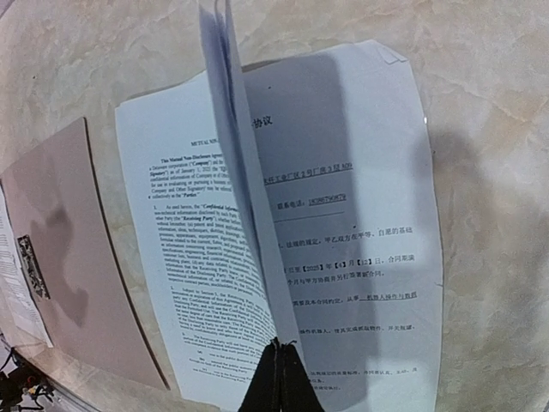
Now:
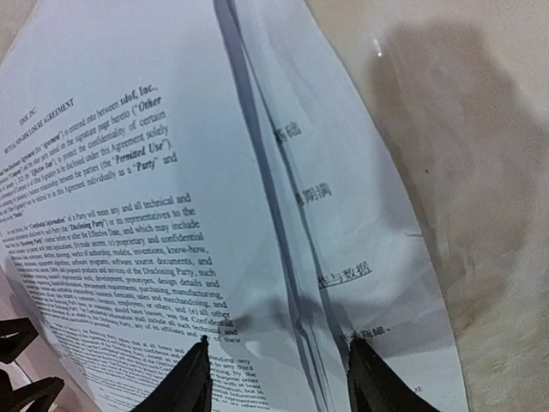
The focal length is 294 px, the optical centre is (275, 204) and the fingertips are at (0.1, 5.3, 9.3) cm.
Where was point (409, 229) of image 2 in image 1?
[437, 281]
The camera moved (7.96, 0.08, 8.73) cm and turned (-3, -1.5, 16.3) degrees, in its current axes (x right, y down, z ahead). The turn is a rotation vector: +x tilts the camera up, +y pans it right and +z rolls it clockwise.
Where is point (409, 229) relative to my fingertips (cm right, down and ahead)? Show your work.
In image 1: (437, 281)
Lens distortion: too large to triangulate
Estimated depth ≈ 7.6 cm
Right of the camera ≈ 3.7 cm
Down from the camera ≈ 0.7 cm
From the fingertips = (right, down, depth) - fingertips = (3.7, 0.7, 7.6) - (0.1, 5.3, 9.3) = (3.6, -4.6, -1.7) cm
Is that point where the fingertips would close? no
